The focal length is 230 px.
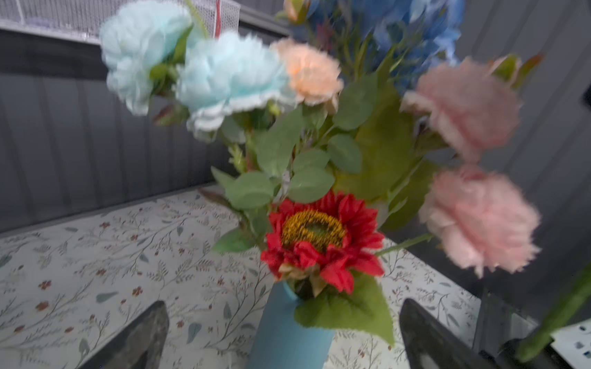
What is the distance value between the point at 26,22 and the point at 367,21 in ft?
1.39

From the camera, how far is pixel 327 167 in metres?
0.24

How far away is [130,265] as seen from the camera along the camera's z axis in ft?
1.43

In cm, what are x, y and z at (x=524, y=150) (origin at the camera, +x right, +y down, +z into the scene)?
(49.8, -7.0, 53.6)

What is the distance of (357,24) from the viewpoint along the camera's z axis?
0.658 ft

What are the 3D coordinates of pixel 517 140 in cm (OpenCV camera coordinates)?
(48.6, -9.2, 53.9)

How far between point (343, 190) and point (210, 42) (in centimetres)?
16.7

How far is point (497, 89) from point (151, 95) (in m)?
0.23

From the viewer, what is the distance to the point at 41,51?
369 mm

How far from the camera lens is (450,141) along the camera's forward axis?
0.17 meters

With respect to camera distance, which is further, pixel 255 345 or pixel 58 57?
pixel 58 57

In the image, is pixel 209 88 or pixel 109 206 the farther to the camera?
pixel 109 206

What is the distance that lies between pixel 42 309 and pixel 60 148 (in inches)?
11.23

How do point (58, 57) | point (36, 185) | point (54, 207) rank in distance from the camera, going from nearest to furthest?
point (58, 57) → point (36, 185) → point (54, 207)

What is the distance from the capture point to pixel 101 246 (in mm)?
449

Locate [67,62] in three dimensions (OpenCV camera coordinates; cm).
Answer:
(-41.8, -20.9, 39.8)

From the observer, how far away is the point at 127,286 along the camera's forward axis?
0.40 metres

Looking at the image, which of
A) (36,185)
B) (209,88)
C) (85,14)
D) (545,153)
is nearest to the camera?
(209,88)

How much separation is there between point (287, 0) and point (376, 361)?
1.671 ft

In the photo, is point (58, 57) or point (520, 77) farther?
point (58, 57)

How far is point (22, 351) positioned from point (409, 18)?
0.57 metres

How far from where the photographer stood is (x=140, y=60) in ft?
0.45

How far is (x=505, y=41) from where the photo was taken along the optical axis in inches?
20.34
